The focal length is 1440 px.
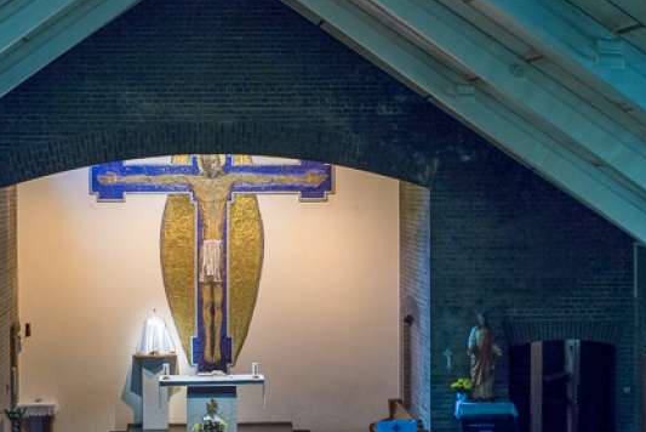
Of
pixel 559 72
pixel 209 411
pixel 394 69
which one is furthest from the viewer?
pixel 209 411

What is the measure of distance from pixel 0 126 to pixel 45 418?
4649mm

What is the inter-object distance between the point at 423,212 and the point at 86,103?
4.40 m

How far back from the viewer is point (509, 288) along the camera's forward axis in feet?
58.5

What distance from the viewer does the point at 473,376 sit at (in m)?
17.5

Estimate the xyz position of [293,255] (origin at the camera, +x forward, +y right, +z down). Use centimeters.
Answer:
(2075, -42, 57)

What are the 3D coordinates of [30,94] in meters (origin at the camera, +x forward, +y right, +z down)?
(17.03, -3.47, -1.45)

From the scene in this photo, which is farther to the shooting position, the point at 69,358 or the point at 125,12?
the point at 69,358

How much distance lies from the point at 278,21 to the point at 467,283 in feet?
12.9

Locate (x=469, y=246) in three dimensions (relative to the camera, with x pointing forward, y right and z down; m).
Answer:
(17.78, 1.79, 0.38)

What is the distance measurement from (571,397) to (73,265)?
286 inches

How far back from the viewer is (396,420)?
17.0 metres

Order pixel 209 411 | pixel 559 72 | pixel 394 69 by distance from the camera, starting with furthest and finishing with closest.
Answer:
1. pixel 209 411
2. pixel 394 69
3. pixel 559 72

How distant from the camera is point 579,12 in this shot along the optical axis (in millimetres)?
10150

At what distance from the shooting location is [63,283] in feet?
66.9

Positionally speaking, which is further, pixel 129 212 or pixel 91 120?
pixel 129 212

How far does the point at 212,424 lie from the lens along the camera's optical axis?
61.2 ft

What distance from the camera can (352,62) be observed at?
17339 millimetres

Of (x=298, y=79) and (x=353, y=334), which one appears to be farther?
(x=353, y=334)

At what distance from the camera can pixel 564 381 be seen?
2096 cm

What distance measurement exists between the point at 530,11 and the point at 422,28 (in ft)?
7.13

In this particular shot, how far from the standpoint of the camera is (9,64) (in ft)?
50.5

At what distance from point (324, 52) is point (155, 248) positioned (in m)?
4.71
